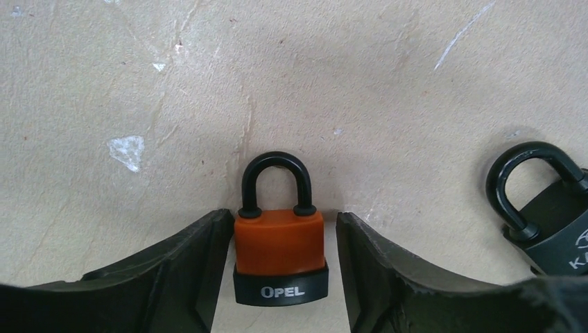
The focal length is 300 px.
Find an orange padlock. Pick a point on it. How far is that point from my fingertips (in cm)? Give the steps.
Where the fingertips would meet: pixel (282, 218), depth ≈ 14.8 cm
Orange padlock: pixel (279, 243), depth ≈ 13.2 cm
Forward = object depth − fingertip depth = 13.2 − 14.8 = -1.6 cm
Right of the fingertips ≈ -0.1 cm
Down from the fingertips ≈ 0.9 cm
Distance = √(forward² + right² + down²) = √((-1.6)² + (-0.1)² + 0.9²) = 1.8 cm
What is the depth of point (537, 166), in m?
0.156
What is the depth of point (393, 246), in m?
0.097
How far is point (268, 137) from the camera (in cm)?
14.0
